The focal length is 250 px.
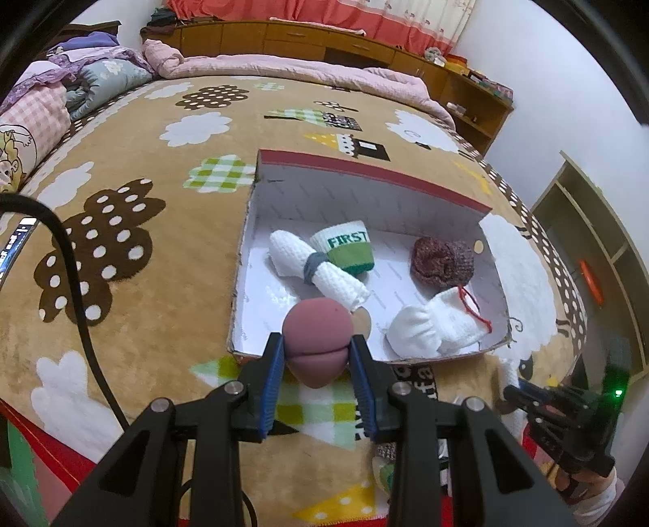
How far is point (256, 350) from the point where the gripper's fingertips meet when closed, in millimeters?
90

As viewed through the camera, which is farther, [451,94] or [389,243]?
[451,94]

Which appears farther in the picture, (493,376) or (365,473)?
(493,376)

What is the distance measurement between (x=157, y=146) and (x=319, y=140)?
0.33 metres

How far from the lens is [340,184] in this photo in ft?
0.77

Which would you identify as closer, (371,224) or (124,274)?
(124,274)

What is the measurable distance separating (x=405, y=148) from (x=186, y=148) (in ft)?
1.60

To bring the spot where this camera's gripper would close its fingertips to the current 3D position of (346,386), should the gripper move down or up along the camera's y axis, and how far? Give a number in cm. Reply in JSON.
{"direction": "down", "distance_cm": 6.0}

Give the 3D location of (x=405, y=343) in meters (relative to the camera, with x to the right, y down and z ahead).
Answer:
(0.080, 0.058, 0.202)

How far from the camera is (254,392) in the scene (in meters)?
0.08

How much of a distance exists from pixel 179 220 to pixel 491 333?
15.32 inches

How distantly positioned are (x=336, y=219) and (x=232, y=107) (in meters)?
0.49

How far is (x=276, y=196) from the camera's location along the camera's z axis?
247 millimetres

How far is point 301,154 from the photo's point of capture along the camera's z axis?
200 mm

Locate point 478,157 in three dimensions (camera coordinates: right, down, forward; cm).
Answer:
(59.9, -44.0, 68.2)

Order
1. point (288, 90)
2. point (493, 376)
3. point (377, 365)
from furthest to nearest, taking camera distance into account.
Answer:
point (288, 90) → point (493, 376) → point (377, 365)

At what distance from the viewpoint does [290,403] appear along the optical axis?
18.5cm

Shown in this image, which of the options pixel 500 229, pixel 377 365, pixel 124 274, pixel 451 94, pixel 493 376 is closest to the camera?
pixel 377 365

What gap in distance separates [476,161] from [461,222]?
23.03 inches

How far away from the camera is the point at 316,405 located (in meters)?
0.19

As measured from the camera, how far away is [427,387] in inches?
8.31

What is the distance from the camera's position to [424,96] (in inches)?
32.99

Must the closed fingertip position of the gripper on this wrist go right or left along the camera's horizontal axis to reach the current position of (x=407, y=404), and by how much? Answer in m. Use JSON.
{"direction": "right", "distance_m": 0.031}

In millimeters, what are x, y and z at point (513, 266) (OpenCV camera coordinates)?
(365, -19, 347)

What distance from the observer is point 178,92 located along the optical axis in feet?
1.87

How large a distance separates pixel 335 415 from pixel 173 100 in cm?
86.5

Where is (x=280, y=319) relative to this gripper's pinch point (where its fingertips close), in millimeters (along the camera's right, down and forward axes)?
(-30, 3, 89)
